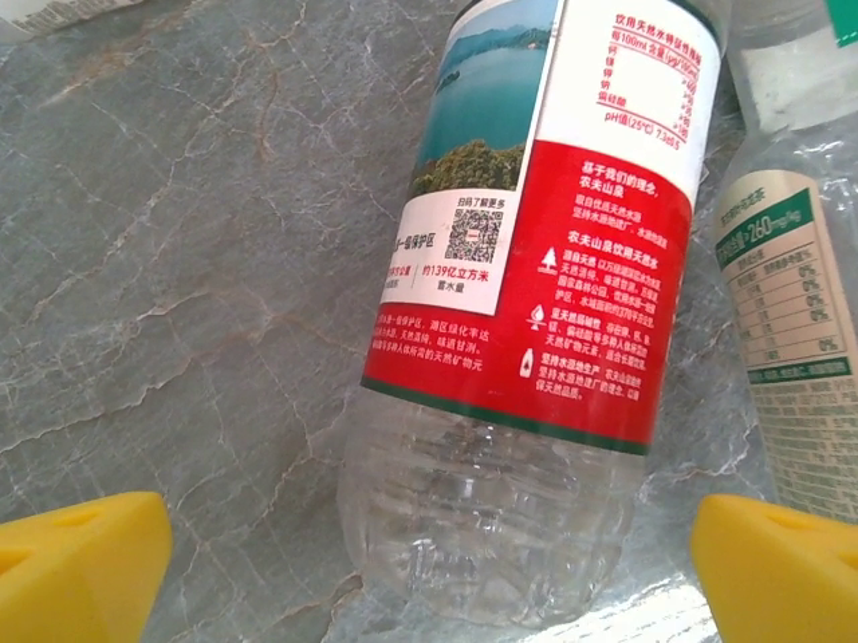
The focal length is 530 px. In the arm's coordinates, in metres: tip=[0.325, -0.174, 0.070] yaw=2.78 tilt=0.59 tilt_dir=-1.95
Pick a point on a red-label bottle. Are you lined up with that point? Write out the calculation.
Red-label bottle: at (536, 268)
Where the gripper would land: (429, 511)
Error right in the image ≈ 0.020 m
Error up in the image ≈ 0.045 m
Image right, in the arm's axes = (cos(yaw), sin(yaw)) = (cos(2.78), sin(2.78)) = (-0.935, 0.354)
Image up, in the arm's axes = (-sin(yaw), cos(yaw)) = (-0.354, -0.935)
Move = error right · image right + error up · image up = 0.020 · (-0.935, 0.354) + 0.045 · (-0.354, -0.935) = (-0.035, -0.035) m
Target = tip + move = (0.325, -0.174) + (-0.035, -0.035) = (0.290, -0.209) m
Distance to move = √((-0.035)² + (-0.035)²) = 0.049 m
Lined up (within 0.02 m)? 0.049 ≥ 0.02, so no
